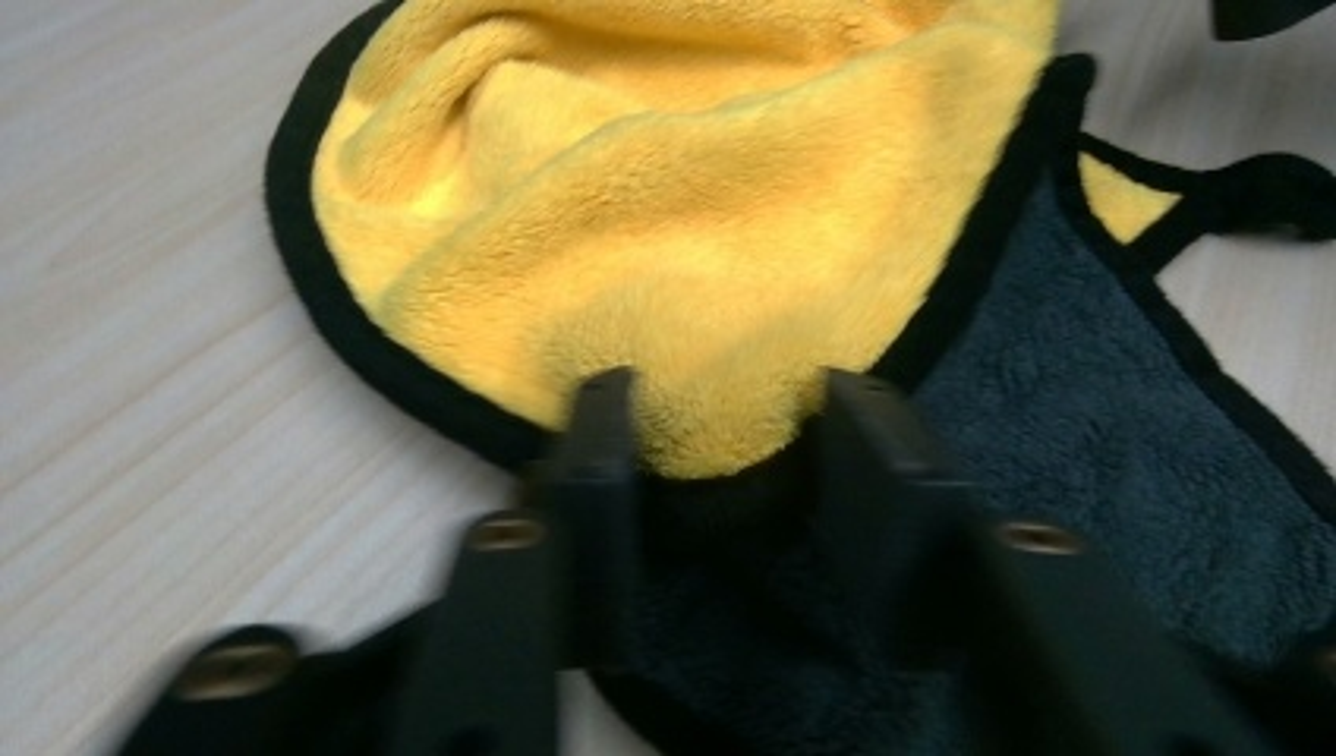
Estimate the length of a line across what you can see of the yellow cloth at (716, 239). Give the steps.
Actual span: about 14.0 cm
Edge pixels: (329, 239), (953, 239)
Span in pixels = 953 - 329 = 624 px
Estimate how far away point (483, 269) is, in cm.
12.9
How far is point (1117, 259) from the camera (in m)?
0.167
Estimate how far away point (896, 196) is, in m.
0.141
